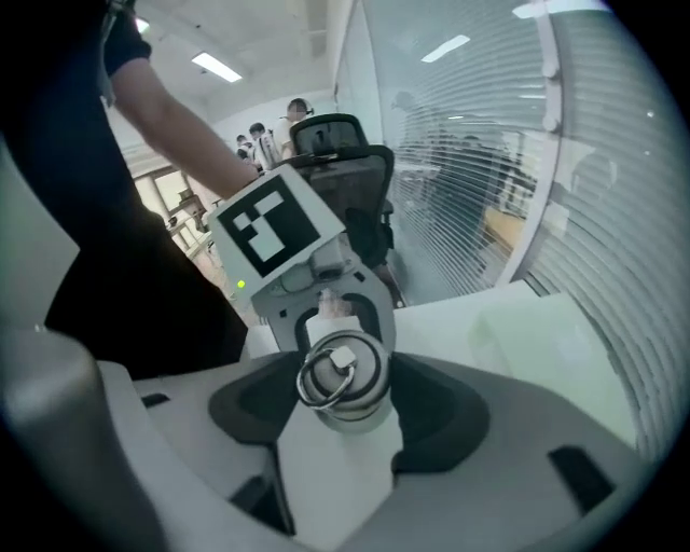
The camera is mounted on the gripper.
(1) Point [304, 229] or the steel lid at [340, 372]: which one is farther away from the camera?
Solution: point [304, 229]
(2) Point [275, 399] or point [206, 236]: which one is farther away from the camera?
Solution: point [206, 236]
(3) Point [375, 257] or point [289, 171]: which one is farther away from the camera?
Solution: point [375, 257]
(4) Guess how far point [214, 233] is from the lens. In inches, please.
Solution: 3.5
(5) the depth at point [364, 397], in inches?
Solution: 2.9
